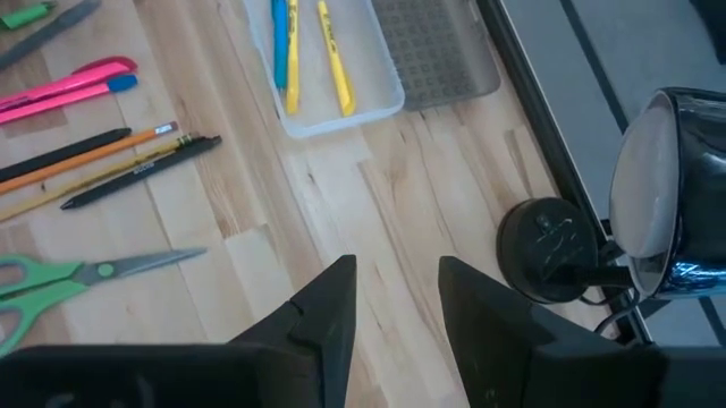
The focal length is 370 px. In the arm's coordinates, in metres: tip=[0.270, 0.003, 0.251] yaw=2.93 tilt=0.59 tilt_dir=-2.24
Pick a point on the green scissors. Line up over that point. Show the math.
Green scissors: pixel (51, 282)
Where the gripper would land: (298, 266)
Gap right in the image ≈ -0.204 m
Gap up in the image ≈ -0.015 m
Image right, in the arm's axes = (cos(yaw), sin(yaw)) = (cos(2.93), sin(2.93)) = (-0.978, 0.210)
Image up, in the arm's axes = (-sin(yaw), cos(yaw)) = (-0.210, -0.978)
Move = gap right × image right + gap up × image up = -0.204 × (-0.978, 0.210) + (-0.015) × (-0.210, -0.978) = (0.203, -0.028) m
New position = tip + move = (0.270, 0.003) + (0.203, -0.028) = (0.473, -0.025) m
Length of the move = √(0.203² + (-0.028)²) = 0.205 m
Lined up before the move (within 0.02 m)? 0.205 ≥ 0.02, so no
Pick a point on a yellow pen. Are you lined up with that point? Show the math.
Yellow pen: pixel (346, 96)
Where the gripper would land: (298, 266)
Gap right in the image ≈ 0.045 m
Gap up in the image ≈ 0.182 m
Image right, in the arm's axes = (cos(yaw), sin(yaw)) = (cos(2.93), sin(2.93)) = (-0.978, 0.210)
Image up, in the arm's axes = (-sin(yaw), cos(yaw)) = (-0.210, -0.978)
Move = gap right × image right + gap up × image up = 0.045 × (-0.978, 0.210) + 0.182 × (-0.210, -0.978) = (-0.082, -0.169) m
New position = tip + move = (0.270, 0.003) + (-0.082, -0.169) = (0.188, -0.166) m
Length of the move = √((-0.082)² + (-0.169)²) = 0.188 m
Lined up (within 0.02 m)? 0.188 ≥ 0.02, so no
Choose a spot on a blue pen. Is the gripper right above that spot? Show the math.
Blue pen: pixel (284, 32)
Where the gripper would land: (298, 266)
Gap right in the image ≈ -0.024 m
Gap up in the image ≈ 0.246 m
Image right, in the arm's axes = (cos(yaw), sin(yaw)) = (cos(2.93), sin(2.93)) = (-0.978, 0.210)
Image up, in the arm's axes = (-sin(yaw), cos(yaw)) = (-0.210, -0.978)
Move = gap right × image right + gap up × image up = -0.024 × (-0.978, 0.210) + 0.246 × (-0.210, -0.978) = (-0.028, -0.246) m
New position = tip + move = (0.270, 0.003) + (-0.028, -0.246) = (0.242, -0.243) m
Length of the move = √((-0.028)² + (-0.246)²) = 0.248 m
Lined up (within 0.02 m)? 0.248 ≥ 0.02, so no
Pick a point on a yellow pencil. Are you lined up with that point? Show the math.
Yellow pencil: pixel (167, 147)
Where the gripper would land: (298, 266)
Gap right in the image ≈ -0.128 m
Gap up in the image ≈ 0.111 m
Image right, in the arm's axes = (cos(yaw), sin(yaw)) = (cos(2.93), sin(2.93)) = (-0.978, 0.210)
Image up, in the arm's axes = (-sin(yaw), cos(yaw)) = (-0.210, -0.978)
Move = gap right × image right + gap up × image up = -0.128 × (-0.978, 0.210) + 0.111 × (-0.210, -0.978) = (0.102, -0.135) m
New position = tip + move = (0.270, 0.003) + (0.102, -0.135) = (0.372, -0.132) m
Length of the move = √(0.102² + (-0.135)²) = 0.169 m
Lined up (within 0.02 m)? 0.169 ≥ 0.02, so no
